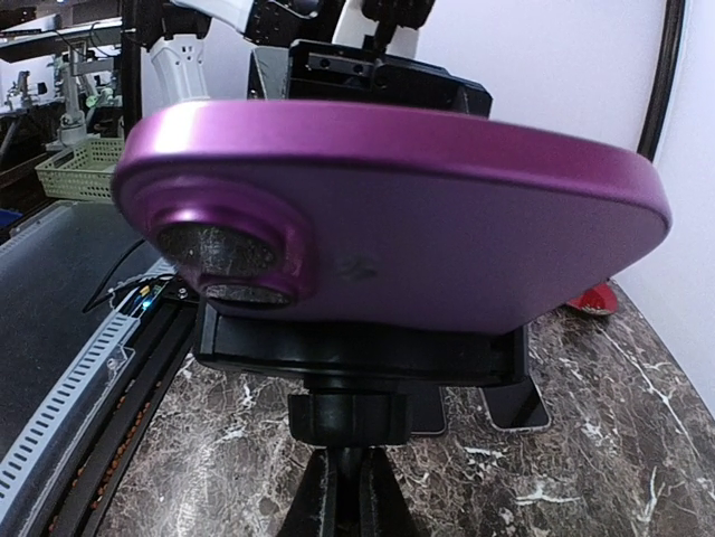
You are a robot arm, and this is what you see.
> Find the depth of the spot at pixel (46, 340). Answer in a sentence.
The depth is 363 millimetres.
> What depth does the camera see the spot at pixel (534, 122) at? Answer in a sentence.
The camera is 600 millimetres from the spot at pixel (534, 122).
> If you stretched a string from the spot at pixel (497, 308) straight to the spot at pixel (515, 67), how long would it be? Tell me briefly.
Roughly 661 millimetres.
